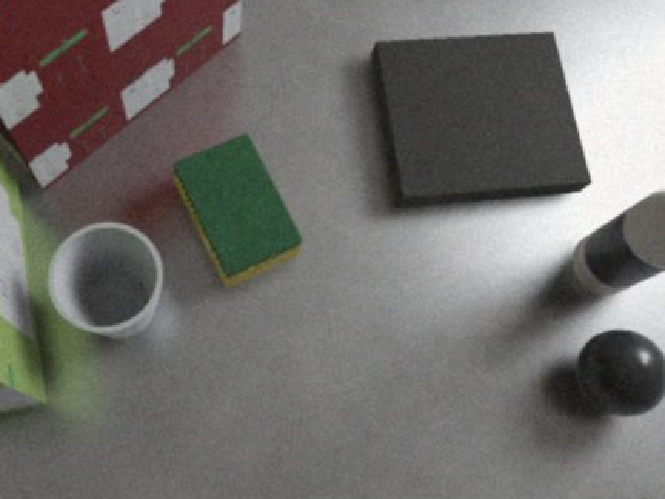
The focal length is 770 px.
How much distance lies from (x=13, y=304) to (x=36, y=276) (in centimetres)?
7.0

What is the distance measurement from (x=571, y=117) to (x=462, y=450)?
0.833 ft

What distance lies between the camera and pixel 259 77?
1.890ft

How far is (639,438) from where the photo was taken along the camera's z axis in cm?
54.0

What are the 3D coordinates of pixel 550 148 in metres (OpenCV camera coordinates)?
(0.158, -0.074, 0.569)

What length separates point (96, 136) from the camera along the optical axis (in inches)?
20.61

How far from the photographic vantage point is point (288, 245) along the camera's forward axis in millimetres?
506

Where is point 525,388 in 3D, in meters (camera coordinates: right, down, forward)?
(0.131, 0.094, 0.538)

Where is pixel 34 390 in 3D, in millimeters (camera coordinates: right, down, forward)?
(-180, 85, 461)

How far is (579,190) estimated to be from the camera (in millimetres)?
579

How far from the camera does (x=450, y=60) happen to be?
22.78 inches

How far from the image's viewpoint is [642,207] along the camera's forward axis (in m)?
0.484

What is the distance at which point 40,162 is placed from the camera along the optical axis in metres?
0.490

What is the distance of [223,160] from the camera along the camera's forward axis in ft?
1.693
